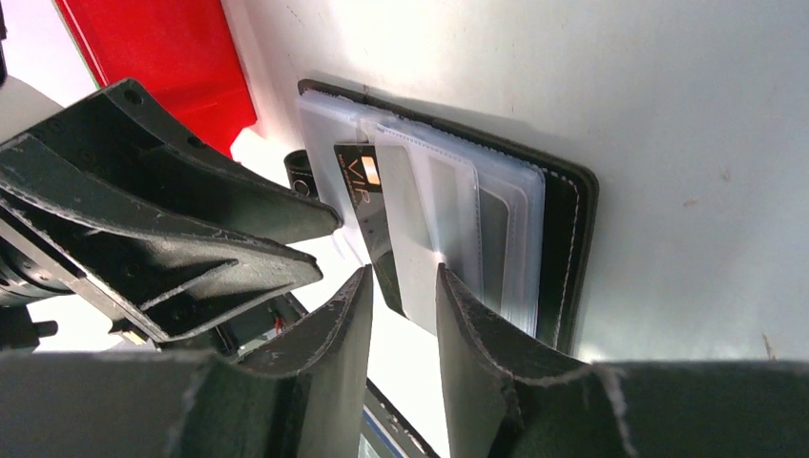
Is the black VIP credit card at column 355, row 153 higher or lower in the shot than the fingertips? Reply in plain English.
The black VIP credit card at column 355, row 153 is higher in the shot.
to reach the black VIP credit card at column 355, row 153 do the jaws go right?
no
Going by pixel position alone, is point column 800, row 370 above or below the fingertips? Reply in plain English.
In the 2D image, point column 800, row 370 is below the fingertips.
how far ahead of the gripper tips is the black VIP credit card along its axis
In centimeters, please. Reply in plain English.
4.7 centimeters in the pointing direction.
